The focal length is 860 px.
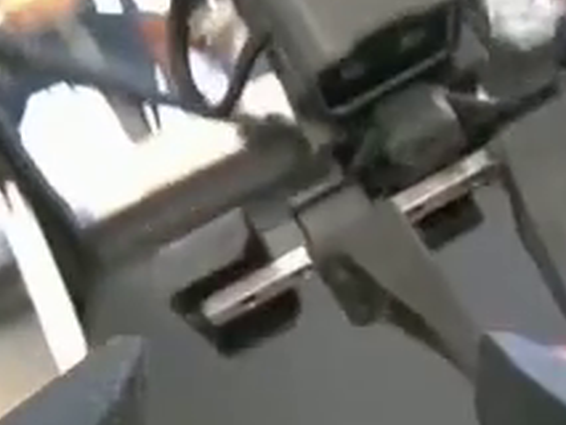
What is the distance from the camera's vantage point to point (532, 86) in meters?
0.261

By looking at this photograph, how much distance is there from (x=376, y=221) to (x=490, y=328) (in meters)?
0.270

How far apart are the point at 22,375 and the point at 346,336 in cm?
27.2

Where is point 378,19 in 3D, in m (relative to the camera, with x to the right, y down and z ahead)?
(0.024, -0.049, 0.225)

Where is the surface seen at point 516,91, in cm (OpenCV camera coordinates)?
(6.9, -3.6, 26.2)

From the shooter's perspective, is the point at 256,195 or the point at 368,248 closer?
the point at 368,248

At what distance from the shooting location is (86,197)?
0.796m

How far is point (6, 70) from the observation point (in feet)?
2.040

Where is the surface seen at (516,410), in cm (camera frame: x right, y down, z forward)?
(2.5, 2.1, 9.4)

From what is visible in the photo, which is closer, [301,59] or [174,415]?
[301,59]

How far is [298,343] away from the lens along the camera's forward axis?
549mm

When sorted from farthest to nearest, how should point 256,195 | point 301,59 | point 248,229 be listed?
point 256,195
point 248,229
point 301,59

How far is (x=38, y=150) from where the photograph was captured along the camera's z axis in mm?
650

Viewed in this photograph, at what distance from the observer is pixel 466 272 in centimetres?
53.6

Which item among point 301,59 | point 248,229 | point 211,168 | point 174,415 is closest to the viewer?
point 301,59

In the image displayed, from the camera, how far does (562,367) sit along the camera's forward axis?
9.4 cm

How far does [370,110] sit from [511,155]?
0.043 metres

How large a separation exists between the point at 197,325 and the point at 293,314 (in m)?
0.039

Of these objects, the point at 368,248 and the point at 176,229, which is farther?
the point at 176,229

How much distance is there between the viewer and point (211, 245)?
260 mm

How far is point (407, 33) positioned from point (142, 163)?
0.593m

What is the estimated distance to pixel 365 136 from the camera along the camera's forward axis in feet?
0.865

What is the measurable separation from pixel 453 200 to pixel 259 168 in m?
0.448
